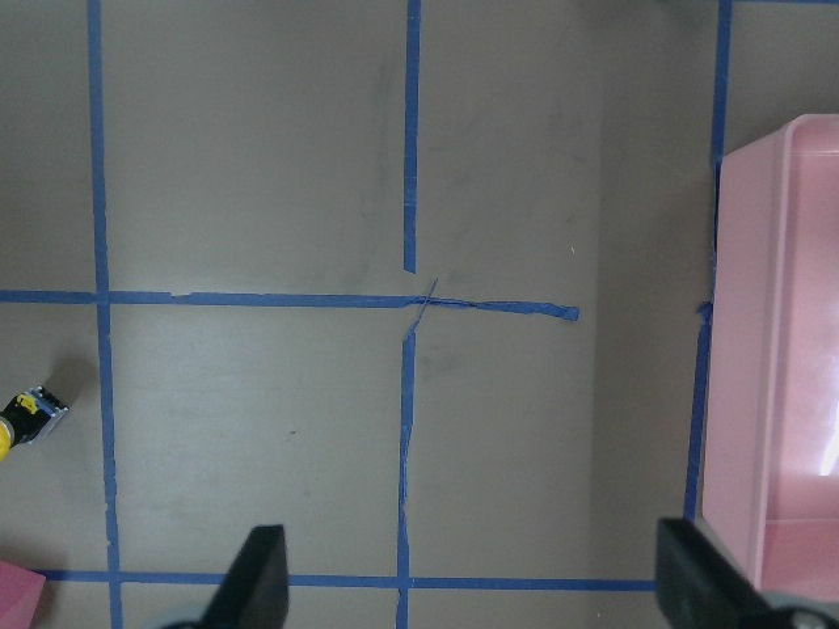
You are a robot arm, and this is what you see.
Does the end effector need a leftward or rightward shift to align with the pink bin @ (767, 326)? right
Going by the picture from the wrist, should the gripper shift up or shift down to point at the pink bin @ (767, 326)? up
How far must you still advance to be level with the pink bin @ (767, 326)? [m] 0.239
